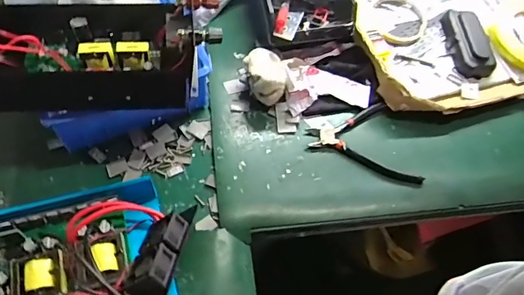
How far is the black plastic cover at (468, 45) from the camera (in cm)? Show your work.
Opposite edges: (453, 10), (482, 78)
Actual size: about 10.3 cm
Apparent size = sqrt((482 - 453)^2 + (78 - 10)^2) = 74 px
Focal length: about 440 px
Distance from the camera = focal length * actual size / apparent size = 440 * 10.3 / 74 = 61.2 cm
